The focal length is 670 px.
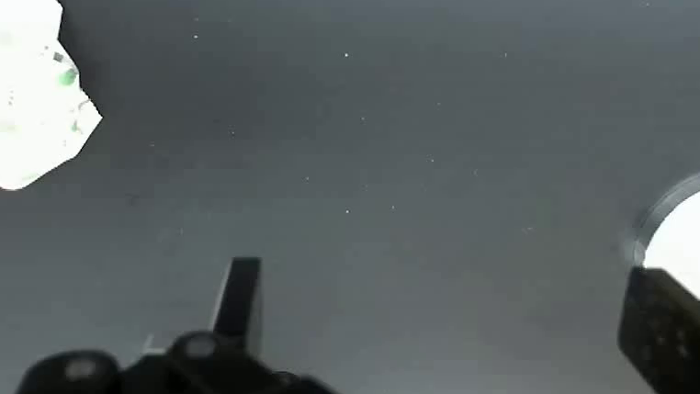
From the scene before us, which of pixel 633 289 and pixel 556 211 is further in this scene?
pixel 556 211

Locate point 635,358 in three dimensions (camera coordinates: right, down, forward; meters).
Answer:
(0.066, 0.038, 0.160)

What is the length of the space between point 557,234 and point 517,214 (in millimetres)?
64

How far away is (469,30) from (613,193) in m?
0.269

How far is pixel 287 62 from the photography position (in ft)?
1.759

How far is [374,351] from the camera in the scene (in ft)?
2.437

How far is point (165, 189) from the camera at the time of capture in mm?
562

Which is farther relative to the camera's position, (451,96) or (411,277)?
(411,277)

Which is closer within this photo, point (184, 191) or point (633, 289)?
point (633, 289)

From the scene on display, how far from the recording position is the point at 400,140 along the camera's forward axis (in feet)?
1.993

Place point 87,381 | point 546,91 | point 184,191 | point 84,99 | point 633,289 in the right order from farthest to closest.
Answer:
point 546,91 → point 184,191 → point 84,99 → point 633,289 → point 87,381

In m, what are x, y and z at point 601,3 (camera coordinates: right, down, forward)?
(0.216, -0.167, 0.596)

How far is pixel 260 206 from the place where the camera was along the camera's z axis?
1.965ft

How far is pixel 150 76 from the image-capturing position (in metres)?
0.509

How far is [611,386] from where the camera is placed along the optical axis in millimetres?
914

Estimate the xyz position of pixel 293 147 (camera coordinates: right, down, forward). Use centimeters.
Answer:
(-4.9, -4.3, 57.8)

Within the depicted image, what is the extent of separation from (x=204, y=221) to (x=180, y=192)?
0.123 ft

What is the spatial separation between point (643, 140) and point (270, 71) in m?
0.395

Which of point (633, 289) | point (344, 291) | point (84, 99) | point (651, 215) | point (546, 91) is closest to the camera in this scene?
point (633, 289)

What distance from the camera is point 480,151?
0.641 meters

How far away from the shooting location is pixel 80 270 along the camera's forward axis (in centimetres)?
57.8

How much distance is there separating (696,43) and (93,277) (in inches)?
23.46

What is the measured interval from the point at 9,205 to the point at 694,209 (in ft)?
2.220
